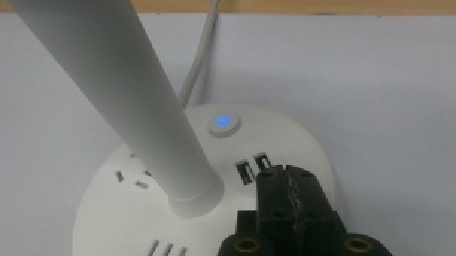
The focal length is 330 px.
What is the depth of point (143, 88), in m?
0.086
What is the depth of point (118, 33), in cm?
7.4
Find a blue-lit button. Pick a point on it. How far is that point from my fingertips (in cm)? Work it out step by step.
Where the fingertips would meet: pixel (277, 195), depth ≈ 11.2 cm
Blue-lit button: pixel (227, 121), depth ≈ 15.7 cm
Forward = object depth - fingertip depth = 15.7 - 11.2 = 4.5 cm
Right of the fingertips ≈ -2.0 cm
Down from the fingertips ≈ -3.3 cm
Straight-line distance = √(forward² + right² + down²) = √(4.5² + (-2.0)² + (-3.3)²) = 5.9 cm
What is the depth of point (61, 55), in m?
0.075
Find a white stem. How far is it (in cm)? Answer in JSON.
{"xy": [88, 30], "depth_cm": 7.0}
